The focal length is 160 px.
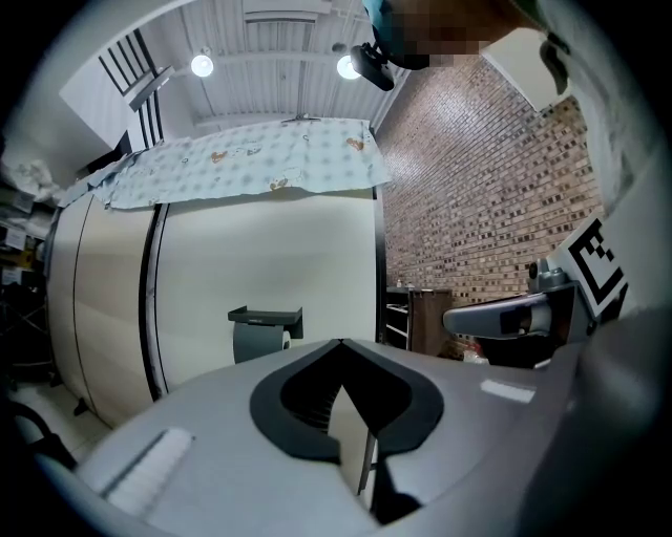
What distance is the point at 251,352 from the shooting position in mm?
335

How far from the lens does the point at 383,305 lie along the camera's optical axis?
46.8cm

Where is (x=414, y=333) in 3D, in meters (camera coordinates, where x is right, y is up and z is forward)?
(0.935, -0.821, 1.717)

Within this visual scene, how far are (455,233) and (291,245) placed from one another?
2069 millimetres

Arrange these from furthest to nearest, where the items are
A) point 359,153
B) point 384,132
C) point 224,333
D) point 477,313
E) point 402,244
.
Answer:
point 384,132 > point 402,244 > point 359,153 > point 224,333 > point 477,313

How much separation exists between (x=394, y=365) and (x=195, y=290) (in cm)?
64.7

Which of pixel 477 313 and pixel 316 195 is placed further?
pixel 316 195

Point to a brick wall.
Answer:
(483, 179)

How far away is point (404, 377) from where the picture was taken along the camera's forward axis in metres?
0.059

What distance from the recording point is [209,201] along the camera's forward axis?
489 millimetres

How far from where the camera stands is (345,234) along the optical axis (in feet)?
1.588

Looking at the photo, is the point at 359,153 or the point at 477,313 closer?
the point at 477,313

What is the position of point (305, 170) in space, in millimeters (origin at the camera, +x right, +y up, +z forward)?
(-107, 320, 481)

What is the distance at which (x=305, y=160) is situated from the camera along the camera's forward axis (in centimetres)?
48.7

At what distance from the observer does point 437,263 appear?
78.95 inches

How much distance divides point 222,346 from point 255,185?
55.8cm

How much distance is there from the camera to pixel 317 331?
0.441m

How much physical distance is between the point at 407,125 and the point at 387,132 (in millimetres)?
1004

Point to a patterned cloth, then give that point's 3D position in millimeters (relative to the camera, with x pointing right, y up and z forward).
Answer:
[242, 158], at (-371, 418, 496)
